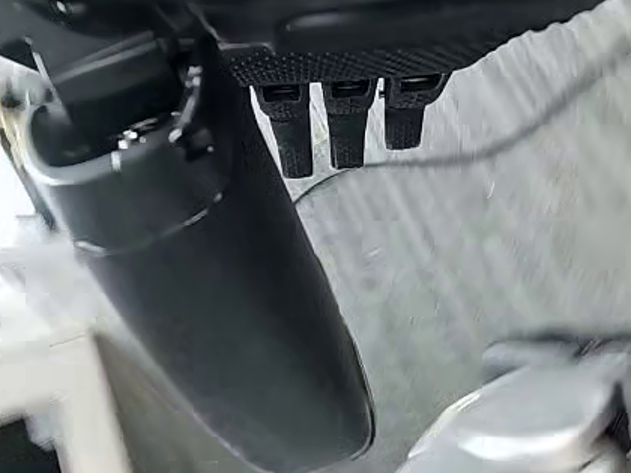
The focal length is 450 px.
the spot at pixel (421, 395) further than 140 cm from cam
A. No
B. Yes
A
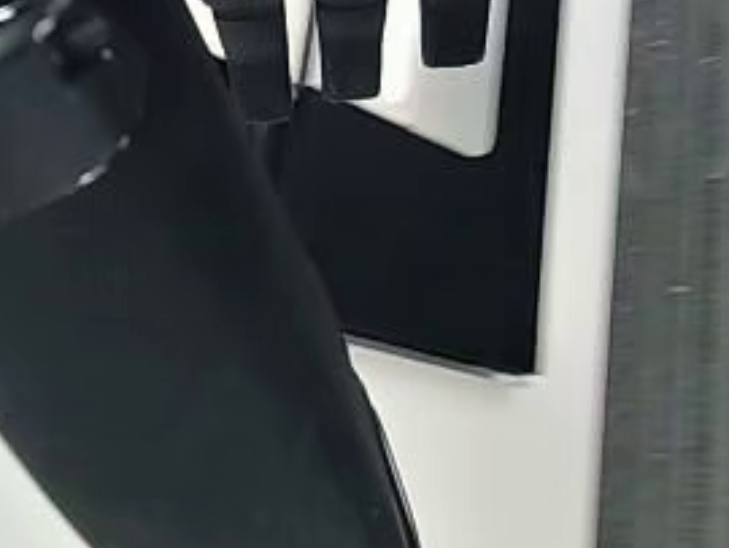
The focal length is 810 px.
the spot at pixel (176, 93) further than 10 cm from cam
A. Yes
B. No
B
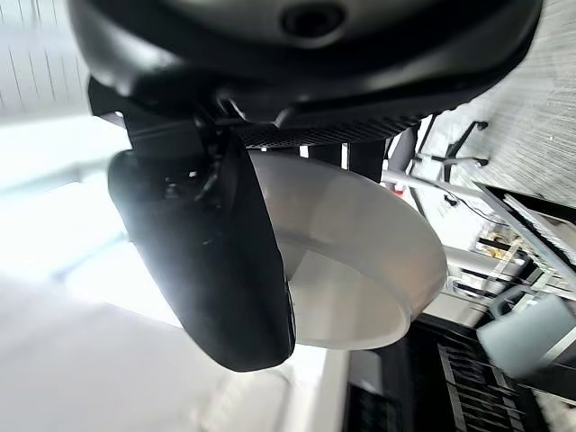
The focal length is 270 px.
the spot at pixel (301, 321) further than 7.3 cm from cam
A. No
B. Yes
B
